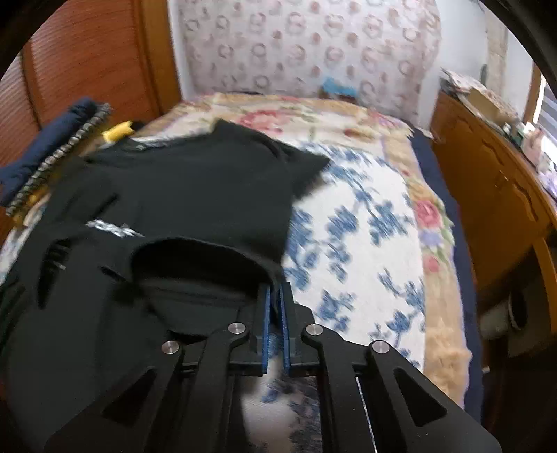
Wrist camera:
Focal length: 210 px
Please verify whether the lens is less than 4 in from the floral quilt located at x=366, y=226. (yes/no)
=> no
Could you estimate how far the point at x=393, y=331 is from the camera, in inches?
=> I'd say 4.6 in.
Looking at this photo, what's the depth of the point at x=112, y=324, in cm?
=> Its depth is about 9.9 cm.
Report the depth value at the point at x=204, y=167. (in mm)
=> 190 mm, roughly.
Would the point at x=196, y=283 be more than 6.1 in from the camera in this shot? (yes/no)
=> no
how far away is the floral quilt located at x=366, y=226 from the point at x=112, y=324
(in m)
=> Around 0.206 m.
